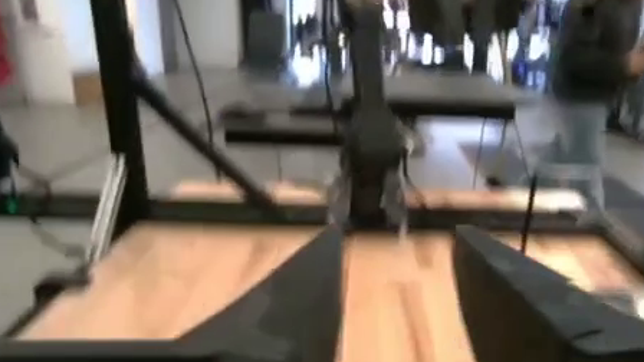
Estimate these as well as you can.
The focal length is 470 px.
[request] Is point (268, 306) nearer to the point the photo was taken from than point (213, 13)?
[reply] Yes.
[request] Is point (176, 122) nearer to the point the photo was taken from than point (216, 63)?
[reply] Yes.
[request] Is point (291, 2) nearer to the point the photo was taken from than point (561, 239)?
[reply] No.
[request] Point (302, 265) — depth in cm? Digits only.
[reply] 8.4
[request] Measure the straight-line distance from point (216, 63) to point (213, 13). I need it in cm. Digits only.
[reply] 52.8
